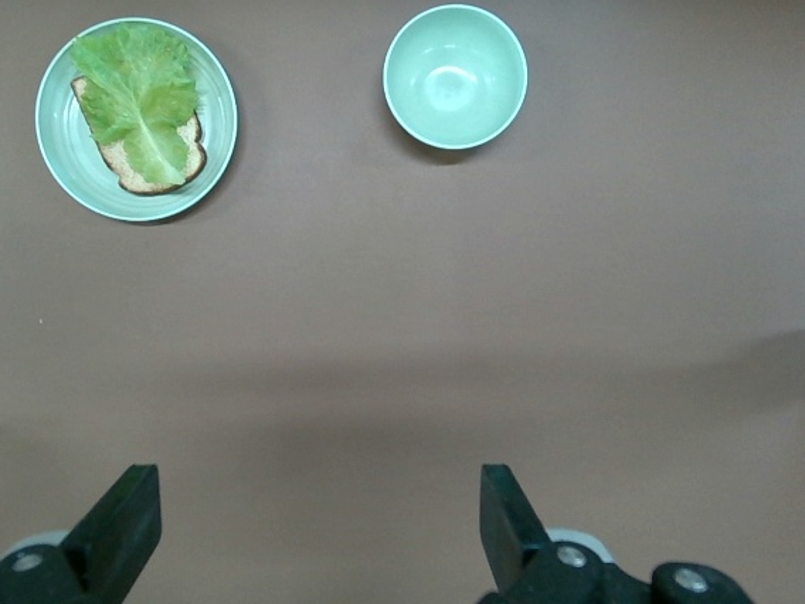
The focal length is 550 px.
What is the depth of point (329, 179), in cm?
57.1
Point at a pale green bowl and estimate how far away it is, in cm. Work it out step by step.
Pixel: (457, 65)
Edges: (404, 127), (506, 25)
Size in the image = √((506 - 404)² + (127 - 25)²) = 144 px
Real size ≈ 13.4 cm
Depth = focal length · real size / size in the image = 550 · 13.4 / 144 = 51.2 cm
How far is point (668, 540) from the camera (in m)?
0.592
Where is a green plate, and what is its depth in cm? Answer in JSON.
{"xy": [70, 151], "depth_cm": 55.1}
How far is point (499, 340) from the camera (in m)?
0.580
